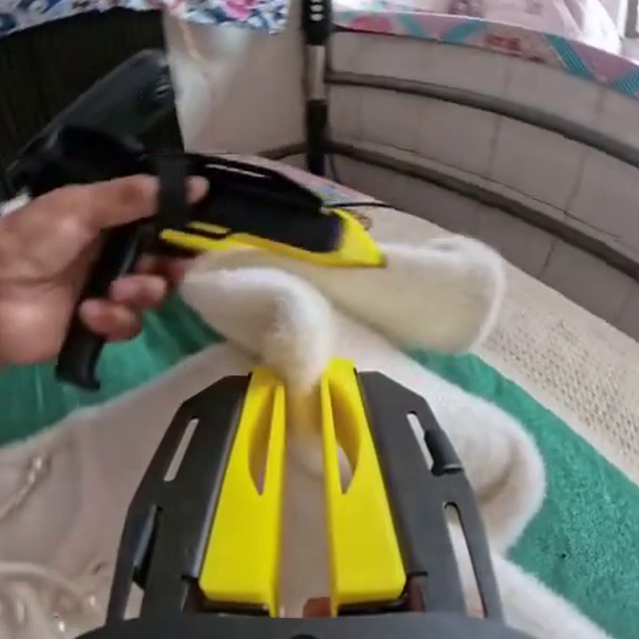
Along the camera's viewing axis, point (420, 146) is 122.8 cm out.
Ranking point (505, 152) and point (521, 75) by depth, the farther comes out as point (505, 152).
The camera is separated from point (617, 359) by 42.4 cm.
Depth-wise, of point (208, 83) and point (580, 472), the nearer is point (580, 472).
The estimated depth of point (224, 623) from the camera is 4.2 cm.
